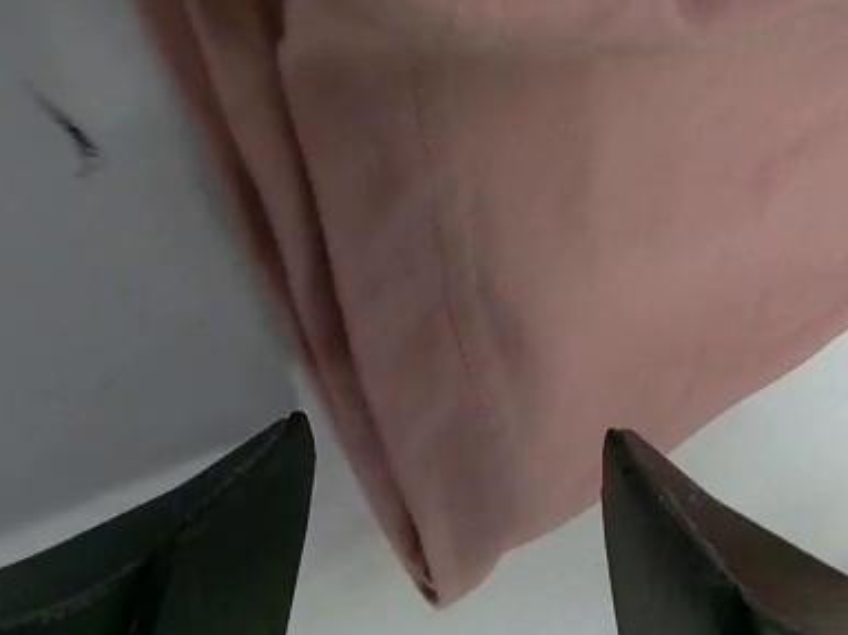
Which way to the cloth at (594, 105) from the tool tip, left or right?
A: right
B: left
=> A
Distance the end effector must still advance to draw even with the cloth?
A: 29 mm
B: 46 mm
=> B
